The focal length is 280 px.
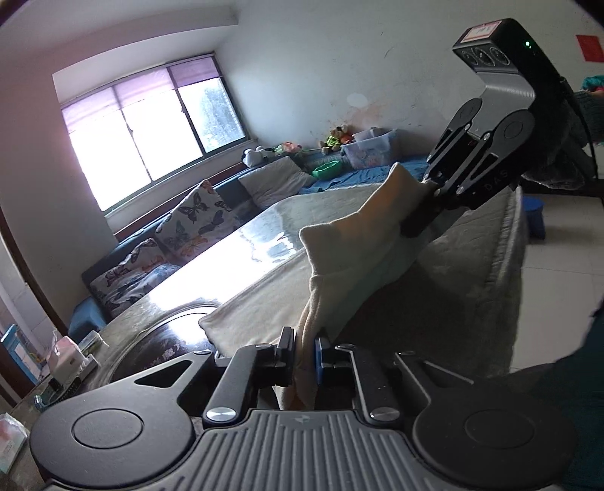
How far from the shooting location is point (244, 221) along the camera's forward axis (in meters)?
2.276

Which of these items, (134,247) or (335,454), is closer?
(335,454)

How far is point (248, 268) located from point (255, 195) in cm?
197.3

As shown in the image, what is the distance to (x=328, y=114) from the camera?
2.371 metres

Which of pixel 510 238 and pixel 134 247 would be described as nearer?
pixel 510 238

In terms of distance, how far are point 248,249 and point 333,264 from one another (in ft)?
1.513

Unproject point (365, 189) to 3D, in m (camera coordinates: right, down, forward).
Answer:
(0.152, -0.190, 0.656)

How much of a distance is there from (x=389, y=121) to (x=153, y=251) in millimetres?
2106

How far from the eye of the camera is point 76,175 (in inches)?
60.13

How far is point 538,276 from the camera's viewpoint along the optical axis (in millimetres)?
1008

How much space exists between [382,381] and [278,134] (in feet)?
10.769

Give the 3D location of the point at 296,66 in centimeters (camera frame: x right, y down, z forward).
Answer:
(-6.8, -194.0, 221.4)

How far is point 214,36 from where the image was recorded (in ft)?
7.638

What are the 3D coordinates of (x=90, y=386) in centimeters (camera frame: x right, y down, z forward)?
(-37.6, 21.1, 35.4)

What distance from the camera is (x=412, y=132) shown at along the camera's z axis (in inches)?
76.67

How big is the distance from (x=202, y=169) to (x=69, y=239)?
166.8cm

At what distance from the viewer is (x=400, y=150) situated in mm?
2077

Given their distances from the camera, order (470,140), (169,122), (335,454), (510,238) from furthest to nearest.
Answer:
(169,122), (510,238), (470,140), (335,454)

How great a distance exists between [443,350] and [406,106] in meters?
2.213

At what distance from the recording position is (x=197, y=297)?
0.493 metres

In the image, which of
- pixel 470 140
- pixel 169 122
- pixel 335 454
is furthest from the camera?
pixel 169 122

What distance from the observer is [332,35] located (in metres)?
1.779

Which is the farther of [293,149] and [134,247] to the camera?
[293,149]
